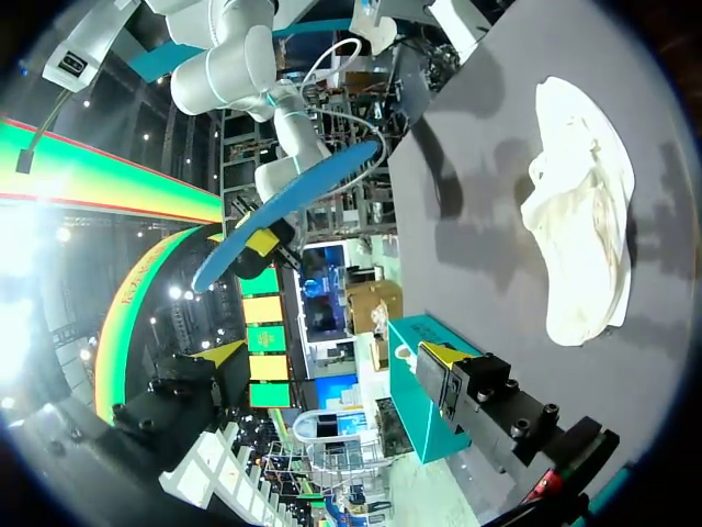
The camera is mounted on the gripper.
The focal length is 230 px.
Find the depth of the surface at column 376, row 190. 2.407 m
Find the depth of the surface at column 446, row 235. 0.554 m
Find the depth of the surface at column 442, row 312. 0.616 m
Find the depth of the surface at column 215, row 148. 5.304 m
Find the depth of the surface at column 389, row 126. 2.412 m
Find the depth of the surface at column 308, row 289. 6.312 m
